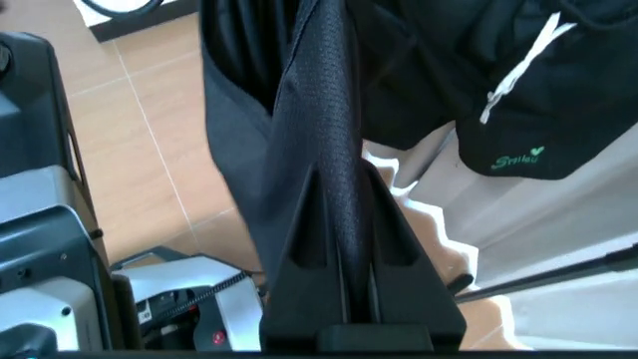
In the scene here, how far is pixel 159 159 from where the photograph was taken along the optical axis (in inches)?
45.58

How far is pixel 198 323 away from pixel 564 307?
3.138 ft

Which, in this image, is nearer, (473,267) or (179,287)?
(179,287)

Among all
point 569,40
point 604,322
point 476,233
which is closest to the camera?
point 569,40

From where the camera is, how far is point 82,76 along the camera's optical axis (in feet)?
4.15

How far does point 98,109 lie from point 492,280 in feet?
5.11

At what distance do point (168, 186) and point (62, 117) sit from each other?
31.31 inches

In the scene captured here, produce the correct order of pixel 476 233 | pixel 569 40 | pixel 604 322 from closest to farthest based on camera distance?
pixel 569 40, pixel 604 322, pixel 476 233

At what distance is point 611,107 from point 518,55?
0.631 ft

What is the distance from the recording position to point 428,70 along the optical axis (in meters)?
0.44

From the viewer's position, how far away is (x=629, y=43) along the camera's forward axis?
33.4 centimetres

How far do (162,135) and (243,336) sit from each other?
2.615ft

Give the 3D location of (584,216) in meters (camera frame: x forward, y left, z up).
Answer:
(0.669, -0.570, -0.075)

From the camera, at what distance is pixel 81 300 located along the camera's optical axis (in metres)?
0.30

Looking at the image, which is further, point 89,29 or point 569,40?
point 89,29

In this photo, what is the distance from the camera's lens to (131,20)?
133.5cm

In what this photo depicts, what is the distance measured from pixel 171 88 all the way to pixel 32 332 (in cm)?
116.8

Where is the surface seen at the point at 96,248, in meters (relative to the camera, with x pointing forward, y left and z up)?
(0.333, 0.233, -0.071)

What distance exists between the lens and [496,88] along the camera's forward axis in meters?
0.41

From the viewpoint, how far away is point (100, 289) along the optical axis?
314 mm

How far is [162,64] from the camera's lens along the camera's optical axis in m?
1.32

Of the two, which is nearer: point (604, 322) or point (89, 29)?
point (604, 322)

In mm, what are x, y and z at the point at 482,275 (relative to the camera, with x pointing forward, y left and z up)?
(1102, -577, -327)
